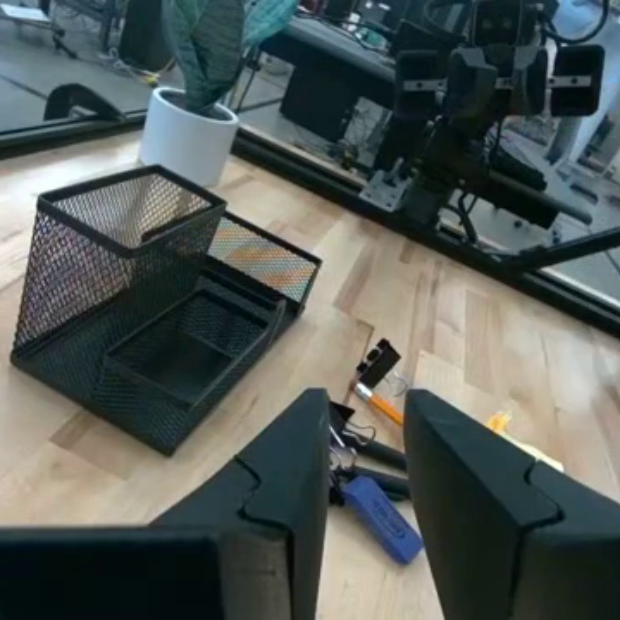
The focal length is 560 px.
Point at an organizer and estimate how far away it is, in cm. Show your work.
Pixel: (166, 290)
Edges: (81, 403), (208, 191)
Span in the image = sqrt((208 - 81)^2 + (403 - 191)^2) = 247 px
Real span ≈ 14.6 cm
Distance from the camera = focal length * real span / span in the image = 560 * 14.6 / 247 = 33.1 cm
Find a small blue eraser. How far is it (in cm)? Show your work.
Pixel: (365, 498)
Edges: (351, 481), (414, 556)
Span in the image = sqrt((414 - 351)^2 + (556 - 481)^2) = 98 px
Real span ≈ 5.0 cm
Distance from the camera = focal length * real span / span in the image = 560 * 5.0 / 98 = 28.6 cm
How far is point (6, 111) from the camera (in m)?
2.909
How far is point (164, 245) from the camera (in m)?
0.299
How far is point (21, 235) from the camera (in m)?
0.413
